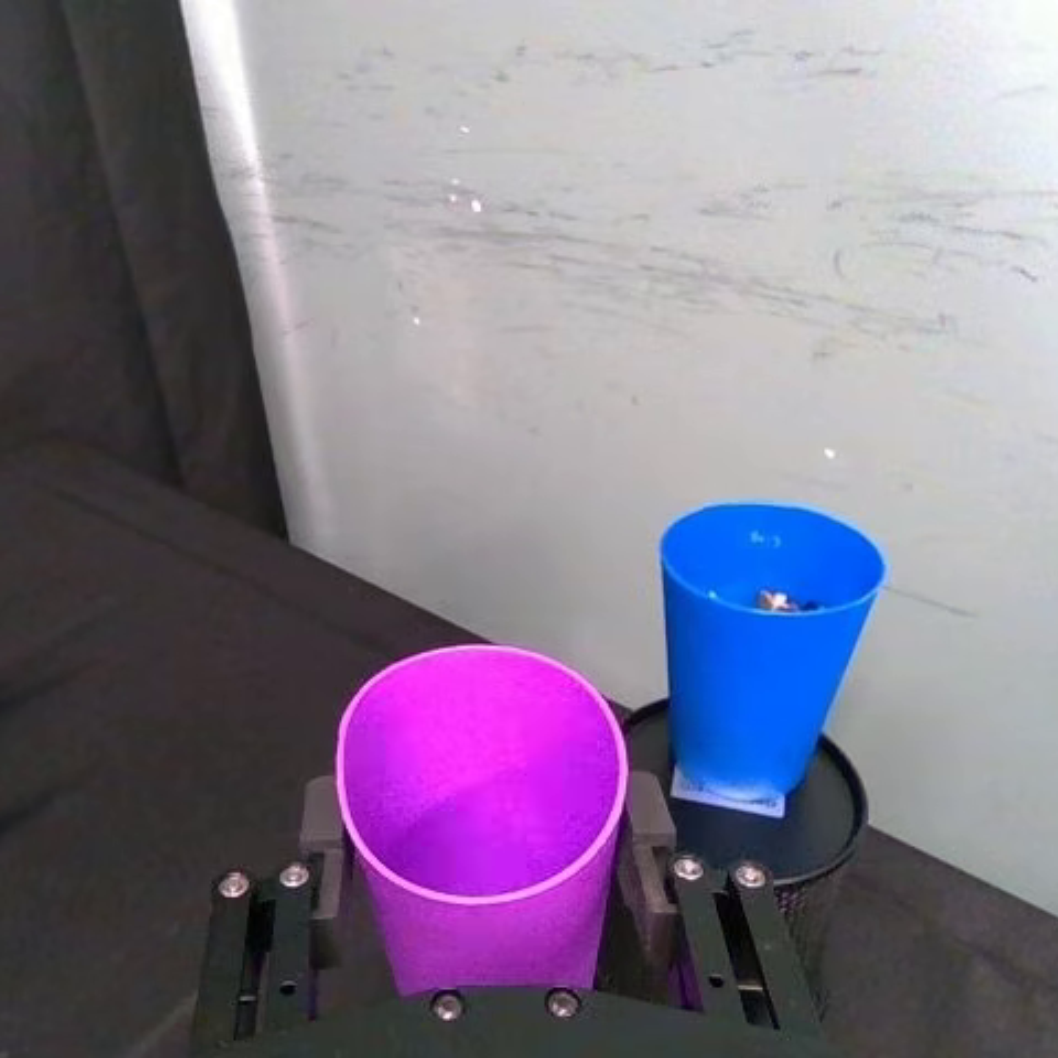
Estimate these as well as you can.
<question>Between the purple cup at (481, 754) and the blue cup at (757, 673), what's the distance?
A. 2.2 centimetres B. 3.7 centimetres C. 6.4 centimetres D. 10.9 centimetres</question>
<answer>D. 10.9 centimetres</answer>
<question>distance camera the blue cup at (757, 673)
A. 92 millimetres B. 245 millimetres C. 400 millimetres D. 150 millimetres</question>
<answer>B. 245 millimetres</answer>
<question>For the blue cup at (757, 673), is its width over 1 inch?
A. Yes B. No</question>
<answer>A. Yes</answer>
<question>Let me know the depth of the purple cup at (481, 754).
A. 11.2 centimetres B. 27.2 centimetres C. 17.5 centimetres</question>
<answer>C. 17.5 centimetres</answer>
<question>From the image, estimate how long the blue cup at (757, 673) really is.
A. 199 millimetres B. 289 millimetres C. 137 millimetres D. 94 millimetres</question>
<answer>D. 94 millimetres</answer>
